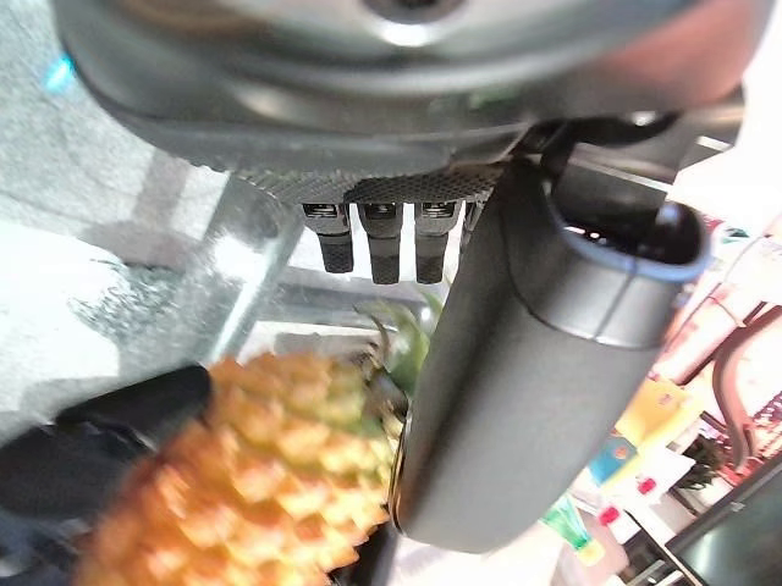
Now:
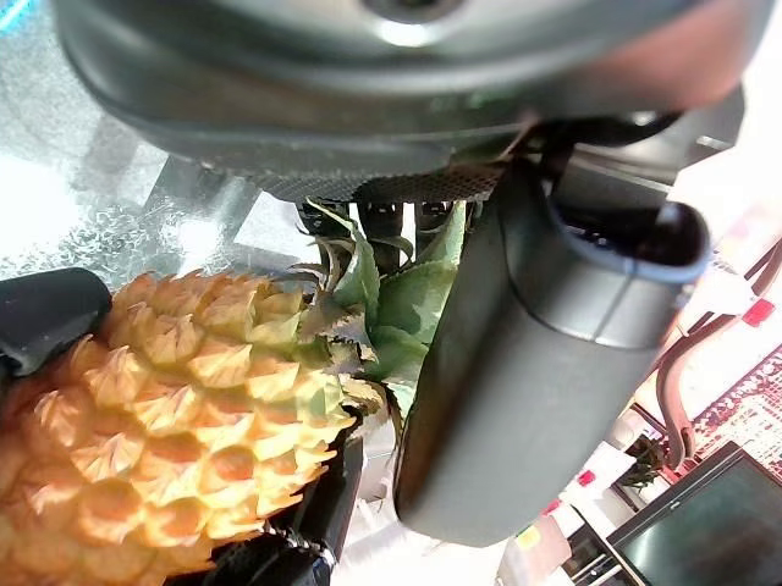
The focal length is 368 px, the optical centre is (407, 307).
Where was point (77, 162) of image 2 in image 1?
[132, 201]
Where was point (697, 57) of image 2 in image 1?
on the gripper
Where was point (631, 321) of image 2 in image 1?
on the gripper
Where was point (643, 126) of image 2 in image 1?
on the gripper
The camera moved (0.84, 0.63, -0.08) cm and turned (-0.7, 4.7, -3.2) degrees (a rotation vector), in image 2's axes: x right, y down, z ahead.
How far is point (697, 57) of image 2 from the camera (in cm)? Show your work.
Match in image 1: it moves with the camera, so can't triangulate
Depth ≈ 4.1 cm
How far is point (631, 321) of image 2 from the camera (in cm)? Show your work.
Match in image 1: it moves with the camera, so can't triangulate
Depth ≈ 5.2 cm
